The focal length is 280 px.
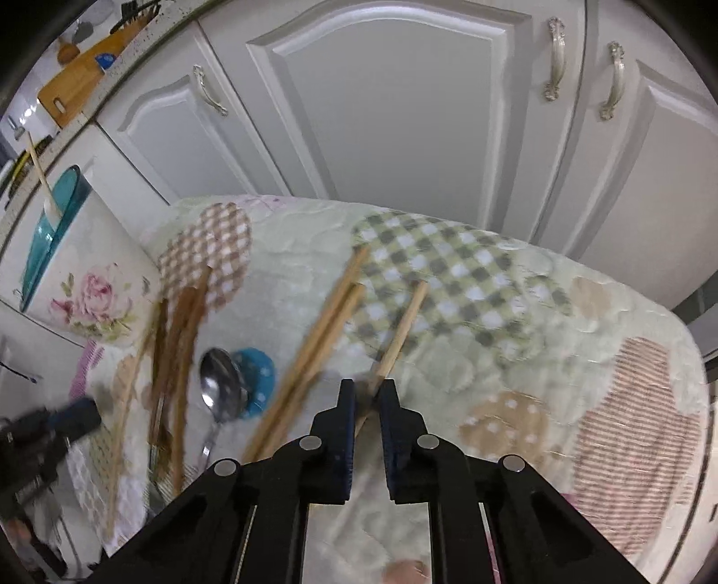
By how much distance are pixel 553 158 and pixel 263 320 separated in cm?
37.3

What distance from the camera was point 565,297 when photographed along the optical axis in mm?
120

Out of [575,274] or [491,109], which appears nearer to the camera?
[575,274]

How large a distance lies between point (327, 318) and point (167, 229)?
0.237 m

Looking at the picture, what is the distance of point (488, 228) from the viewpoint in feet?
1.353

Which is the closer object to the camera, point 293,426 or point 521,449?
point 521,449

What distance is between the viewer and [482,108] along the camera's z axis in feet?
0.743

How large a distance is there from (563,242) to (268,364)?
0.473 metres

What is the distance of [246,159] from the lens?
41.0 cm

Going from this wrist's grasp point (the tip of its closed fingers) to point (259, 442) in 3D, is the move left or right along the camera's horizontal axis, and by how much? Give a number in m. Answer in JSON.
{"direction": "left", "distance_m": 0.053}

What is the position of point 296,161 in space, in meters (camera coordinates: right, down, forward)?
(-0.108, -0.261, 0.399)

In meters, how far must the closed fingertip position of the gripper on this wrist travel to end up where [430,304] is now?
0.056

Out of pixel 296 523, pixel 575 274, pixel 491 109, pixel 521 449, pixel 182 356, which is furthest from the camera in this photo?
pixel 491 109

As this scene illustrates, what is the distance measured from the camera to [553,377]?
0.357 feet

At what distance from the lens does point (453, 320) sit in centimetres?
13.2

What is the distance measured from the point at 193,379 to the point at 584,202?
1.611 ft

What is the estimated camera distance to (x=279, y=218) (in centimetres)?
18.9

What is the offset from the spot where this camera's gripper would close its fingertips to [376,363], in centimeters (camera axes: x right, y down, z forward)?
(0.6, -1.5, 0.4)

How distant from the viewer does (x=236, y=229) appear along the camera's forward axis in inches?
7.71

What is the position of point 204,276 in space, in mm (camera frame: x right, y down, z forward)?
(-119, -32, 184)

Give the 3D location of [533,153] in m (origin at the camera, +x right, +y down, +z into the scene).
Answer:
(0.216, -0.207, 0.252)

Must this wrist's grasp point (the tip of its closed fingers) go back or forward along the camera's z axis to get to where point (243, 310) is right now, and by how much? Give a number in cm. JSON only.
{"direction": "forward", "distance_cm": 3.5}

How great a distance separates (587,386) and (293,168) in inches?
19.16

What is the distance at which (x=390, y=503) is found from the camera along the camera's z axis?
0.106 meters

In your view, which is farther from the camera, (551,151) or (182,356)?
(551,151)

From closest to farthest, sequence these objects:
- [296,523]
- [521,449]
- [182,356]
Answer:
[296,523]
[521,449]
[182,356]

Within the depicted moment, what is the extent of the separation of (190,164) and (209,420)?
567 mm
